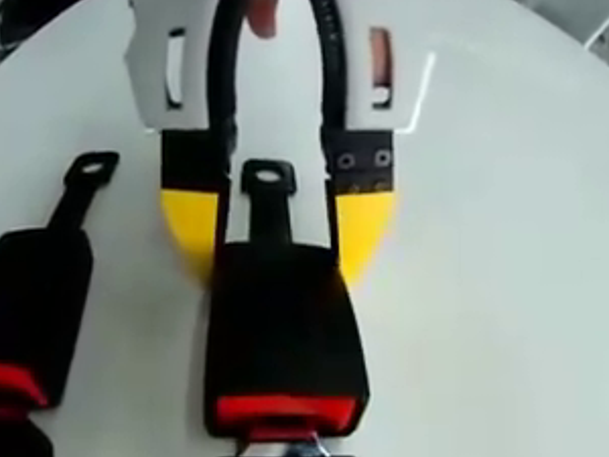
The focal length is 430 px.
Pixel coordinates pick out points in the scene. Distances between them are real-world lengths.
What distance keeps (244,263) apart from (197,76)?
6.9cm

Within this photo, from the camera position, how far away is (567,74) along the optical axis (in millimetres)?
600

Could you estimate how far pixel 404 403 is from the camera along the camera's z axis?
0.493 feet

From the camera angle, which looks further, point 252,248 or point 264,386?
point 252,248

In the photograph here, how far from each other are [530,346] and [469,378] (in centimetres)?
4.4

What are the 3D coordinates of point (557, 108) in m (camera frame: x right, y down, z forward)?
(0.295, -0.160, 0.437)

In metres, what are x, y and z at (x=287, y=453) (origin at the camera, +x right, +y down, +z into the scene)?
(-0.005, 0.069, 0.119)

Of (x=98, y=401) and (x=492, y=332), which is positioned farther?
(x=492, y=332)

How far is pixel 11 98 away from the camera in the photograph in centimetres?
29.2

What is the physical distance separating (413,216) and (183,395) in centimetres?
15.1

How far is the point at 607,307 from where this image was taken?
212 millimetres

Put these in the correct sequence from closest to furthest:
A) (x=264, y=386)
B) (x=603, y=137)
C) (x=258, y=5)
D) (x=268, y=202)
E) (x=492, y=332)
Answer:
(x=264, y=386), (x=258, y=5), (x=492, y=332), (x=268, y=202), (x=603, y=137)

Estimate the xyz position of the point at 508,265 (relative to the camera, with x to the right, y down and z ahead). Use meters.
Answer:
(0.111, 0.015, 0.217)

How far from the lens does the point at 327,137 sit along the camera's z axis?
140 millimetres

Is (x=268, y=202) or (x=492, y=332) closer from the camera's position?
(x=492, y=332)

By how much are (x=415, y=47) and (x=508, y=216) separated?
0.16 m

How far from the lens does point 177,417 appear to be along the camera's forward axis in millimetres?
133

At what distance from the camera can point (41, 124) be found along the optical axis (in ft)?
0.85

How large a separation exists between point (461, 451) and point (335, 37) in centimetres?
15.1

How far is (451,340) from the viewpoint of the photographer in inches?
6.90

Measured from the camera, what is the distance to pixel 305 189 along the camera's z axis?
230 mm

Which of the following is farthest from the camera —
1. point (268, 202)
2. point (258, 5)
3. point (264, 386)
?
point (268, 202)

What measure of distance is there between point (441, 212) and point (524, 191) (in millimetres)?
88
